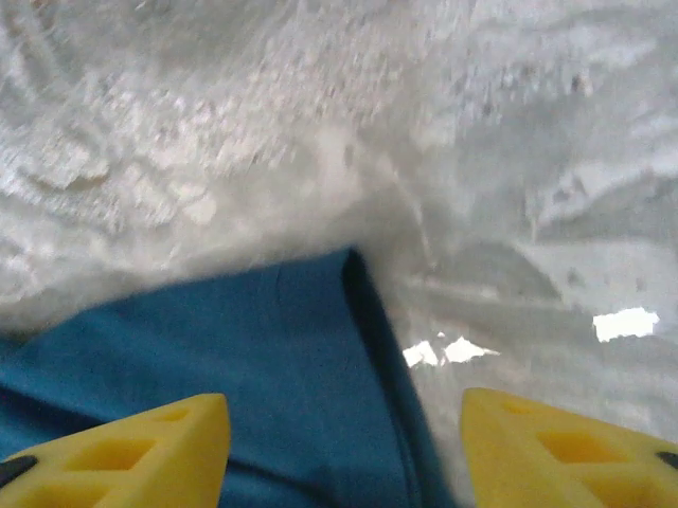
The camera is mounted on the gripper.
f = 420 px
How long would a straight line from the surface at (354,430) to the surface at (172,198) be? Round it. Tell me briefly.
=> Estimated: 9 cm.
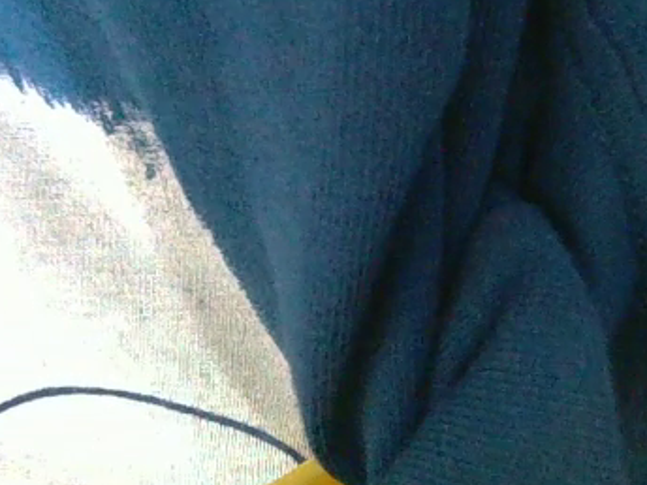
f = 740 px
How long would a straight line from the surface at (514,8) to the surface at (59,143) be? Round it. Tell me briefly.
=> Estimated: 6 cm.
